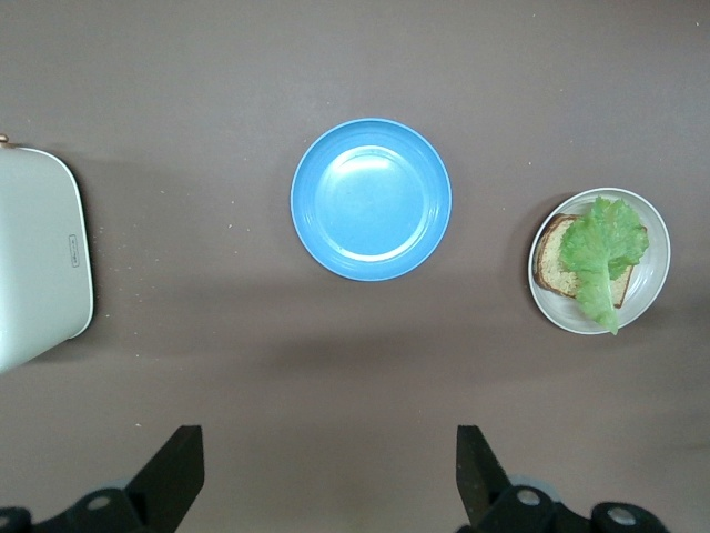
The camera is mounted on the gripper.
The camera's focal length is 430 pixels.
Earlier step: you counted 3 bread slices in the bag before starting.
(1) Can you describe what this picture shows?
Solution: A grey-brown surface holds an empty blue plate, a white plate with bread and lettuce, and part of a pale rounded object at the left, with two dark gripper parts at the bottom.
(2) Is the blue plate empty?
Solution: Yes, there is nothing on the blue plate.
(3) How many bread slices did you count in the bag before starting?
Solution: 3 slices
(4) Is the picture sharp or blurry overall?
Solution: Sharp
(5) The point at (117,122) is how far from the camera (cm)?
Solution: About 51.3 cm
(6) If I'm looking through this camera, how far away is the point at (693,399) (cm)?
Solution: About 64.9 cm
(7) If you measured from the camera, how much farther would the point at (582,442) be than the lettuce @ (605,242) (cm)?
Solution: About 10.4 cm
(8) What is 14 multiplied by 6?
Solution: It is 84
